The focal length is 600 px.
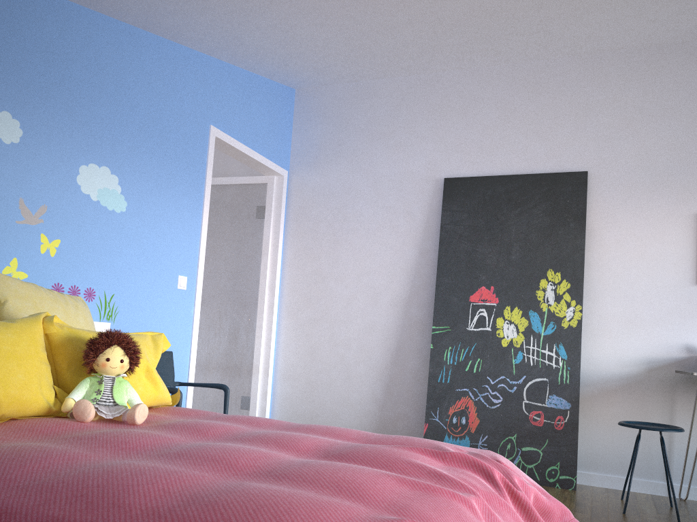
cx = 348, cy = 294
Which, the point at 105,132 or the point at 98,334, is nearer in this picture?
the point at 98,334

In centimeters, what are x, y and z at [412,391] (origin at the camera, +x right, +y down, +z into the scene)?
(46, 69, 428)

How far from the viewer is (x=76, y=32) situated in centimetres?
289

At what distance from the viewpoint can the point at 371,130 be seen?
182 inches

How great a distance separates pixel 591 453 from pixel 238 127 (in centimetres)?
317

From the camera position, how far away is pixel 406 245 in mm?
4406

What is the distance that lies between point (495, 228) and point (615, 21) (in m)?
1.39

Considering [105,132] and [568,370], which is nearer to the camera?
[105,132]

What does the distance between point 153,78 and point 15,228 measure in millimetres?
1250

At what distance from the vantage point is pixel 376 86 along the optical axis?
182 inches

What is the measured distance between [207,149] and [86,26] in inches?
42.0

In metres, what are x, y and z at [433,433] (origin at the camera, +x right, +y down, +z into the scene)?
(0.56, 0.93, 3.98)

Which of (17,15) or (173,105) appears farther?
(173,105)

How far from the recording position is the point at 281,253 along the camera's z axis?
15.6 feet

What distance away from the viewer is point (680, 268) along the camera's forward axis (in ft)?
12.1

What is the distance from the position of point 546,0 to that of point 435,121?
1474 mm

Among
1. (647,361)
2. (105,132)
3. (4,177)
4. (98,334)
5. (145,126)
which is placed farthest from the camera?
(647,361)

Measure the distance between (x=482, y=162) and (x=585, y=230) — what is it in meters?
0.86

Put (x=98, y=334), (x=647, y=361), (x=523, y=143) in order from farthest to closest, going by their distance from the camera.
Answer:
(x=523, y=143) > (x=647, y=361) > (x=98, y=334)

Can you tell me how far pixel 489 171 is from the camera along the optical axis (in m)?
4.23

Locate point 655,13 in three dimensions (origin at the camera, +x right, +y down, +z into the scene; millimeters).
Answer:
(1654, -1511, 3245)

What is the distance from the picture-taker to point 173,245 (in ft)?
11.8

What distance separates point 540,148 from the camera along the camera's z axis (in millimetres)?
4105
